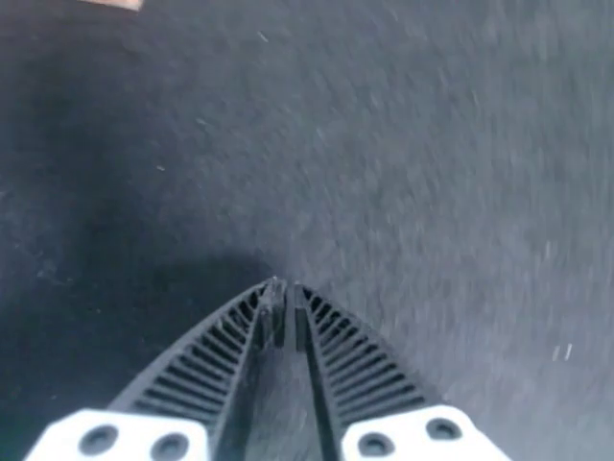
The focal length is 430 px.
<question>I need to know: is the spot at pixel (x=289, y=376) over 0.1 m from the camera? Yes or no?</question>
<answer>yes</answer>
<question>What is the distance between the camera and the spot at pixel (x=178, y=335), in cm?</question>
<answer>approx. 14.6 cm</answer>
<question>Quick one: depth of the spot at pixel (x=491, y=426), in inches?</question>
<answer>approx. 5.5 in</answer>
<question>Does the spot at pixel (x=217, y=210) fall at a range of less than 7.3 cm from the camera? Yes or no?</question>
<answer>no</answer>
